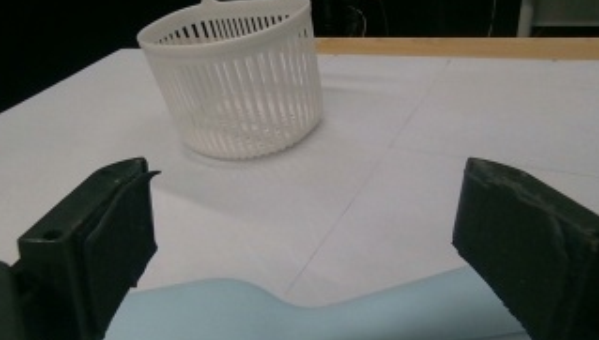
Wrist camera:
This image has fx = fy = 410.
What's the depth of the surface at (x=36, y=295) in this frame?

0.063 m

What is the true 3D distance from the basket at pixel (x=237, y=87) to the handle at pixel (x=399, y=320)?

0.178 m

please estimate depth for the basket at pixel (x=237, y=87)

0.269 m

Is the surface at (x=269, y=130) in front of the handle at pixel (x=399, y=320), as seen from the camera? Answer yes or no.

No

